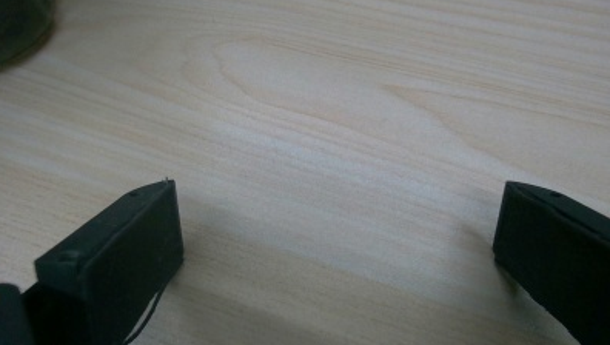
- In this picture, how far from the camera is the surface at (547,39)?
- 13.9 centimetres
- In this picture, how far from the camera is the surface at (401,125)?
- 11.9 centimetres
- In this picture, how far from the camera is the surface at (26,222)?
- 10.4 centimetres
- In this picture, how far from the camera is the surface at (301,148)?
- 11.5 centimetres
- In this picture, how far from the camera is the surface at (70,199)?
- 10.7 centimetres
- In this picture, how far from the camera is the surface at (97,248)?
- 5.6 centimetres
